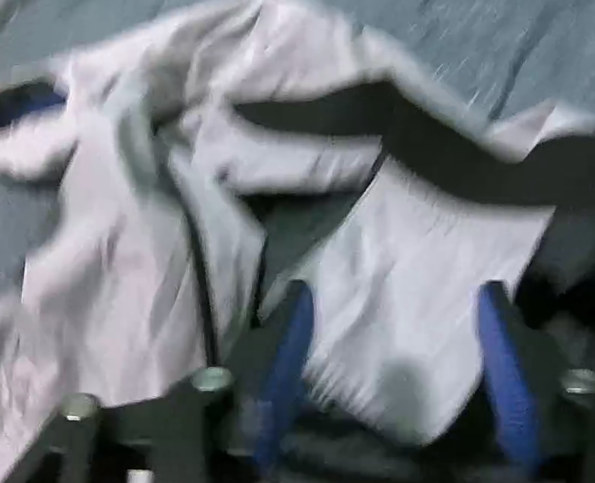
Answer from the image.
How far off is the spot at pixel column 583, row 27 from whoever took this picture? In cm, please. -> 25.4
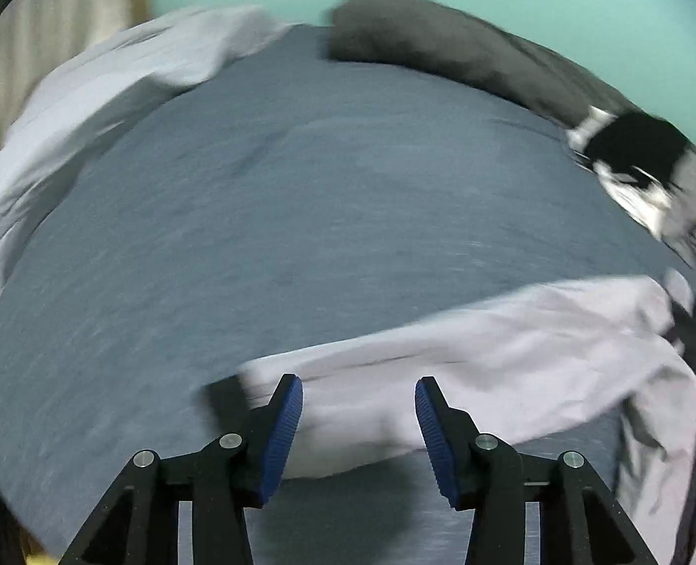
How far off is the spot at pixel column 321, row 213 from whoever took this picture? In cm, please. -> 33.7
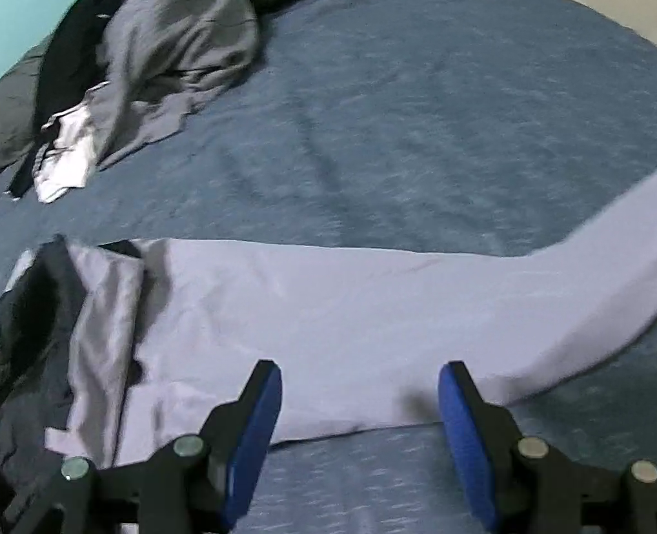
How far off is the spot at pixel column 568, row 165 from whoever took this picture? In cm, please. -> 26.7
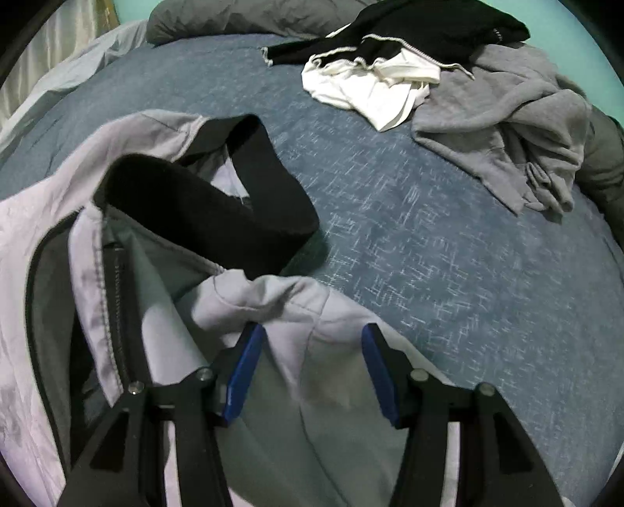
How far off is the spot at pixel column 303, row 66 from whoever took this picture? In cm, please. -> 29.8
